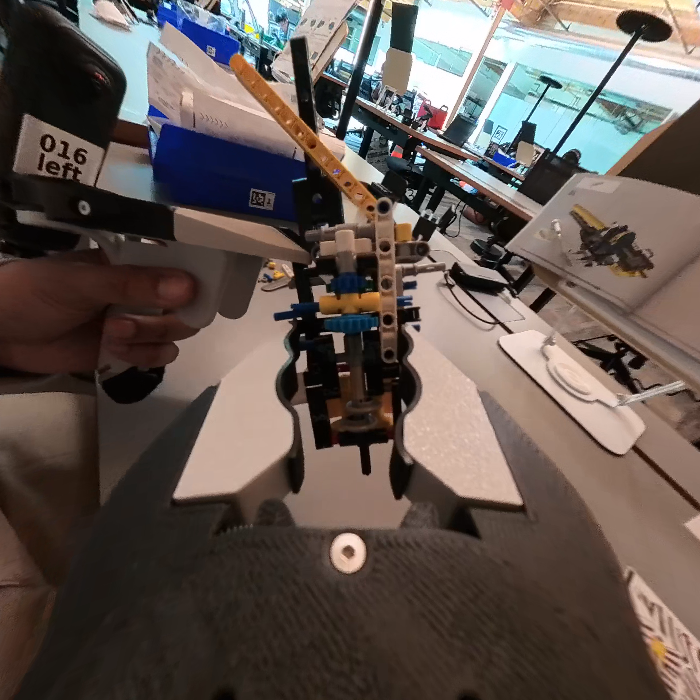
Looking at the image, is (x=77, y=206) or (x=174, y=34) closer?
(x=77, y=206)

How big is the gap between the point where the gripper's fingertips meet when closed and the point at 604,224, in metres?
0.40

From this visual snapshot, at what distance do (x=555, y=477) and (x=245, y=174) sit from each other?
20.64 inches

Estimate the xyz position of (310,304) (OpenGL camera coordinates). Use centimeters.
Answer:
(-1.8, 2.1, -13.4)

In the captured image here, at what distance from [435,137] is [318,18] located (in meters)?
1.68

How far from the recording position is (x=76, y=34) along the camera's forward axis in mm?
147

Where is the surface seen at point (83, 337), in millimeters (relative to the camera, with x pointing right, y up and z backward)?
(-159, 8, -176)

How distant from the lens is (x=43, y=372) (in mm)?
177

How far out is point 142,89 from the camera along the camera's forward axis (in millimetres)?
675

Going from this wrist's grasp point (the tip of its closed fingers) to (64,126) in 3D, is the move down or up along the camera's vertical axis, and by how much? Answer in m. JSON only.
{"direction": "up", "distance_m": 0.108}

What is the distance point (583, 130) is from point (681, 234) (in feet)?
20.97

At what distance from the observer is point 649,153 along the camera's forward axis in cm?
36.0

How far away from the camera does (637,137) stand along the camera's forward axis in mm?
4356

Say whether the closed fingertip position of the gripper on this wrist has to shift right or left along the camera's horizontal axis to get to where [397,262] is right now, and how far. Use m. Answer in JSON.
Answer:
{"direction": "right", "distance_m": 0.023}

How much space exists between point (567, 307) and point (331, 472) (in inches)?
143.41

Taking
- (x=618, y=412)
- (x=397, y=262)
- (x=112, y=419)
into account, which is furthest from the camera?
(x=618, y=412)

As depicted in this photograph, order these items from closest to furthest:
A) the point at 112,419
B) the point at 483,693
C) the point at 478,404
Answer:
the point at 483,693 < the point at 478,404 < the point at 112,419

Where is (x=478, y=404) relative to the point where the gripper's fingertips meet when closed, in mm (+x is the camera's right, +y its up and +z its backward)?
(38, -30, 66)

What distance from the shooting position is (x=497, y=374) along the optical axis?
430 mm

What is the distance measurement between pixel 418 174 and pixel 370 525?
3.08m

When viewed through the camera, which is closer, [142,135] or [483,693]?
[483,693]

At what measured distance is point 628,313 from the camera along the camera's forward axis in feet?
1.09

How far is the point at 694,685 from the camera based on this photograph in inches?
8.80

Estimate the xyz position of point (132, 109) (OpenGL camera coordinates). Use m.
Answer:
(-0.413, 0.458, -0.558)

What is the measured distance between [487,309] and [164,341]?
56.3 centimetres

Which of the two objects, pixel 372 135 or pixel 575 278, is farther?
pixel 372 135

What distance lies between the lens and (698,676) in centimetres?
23.0
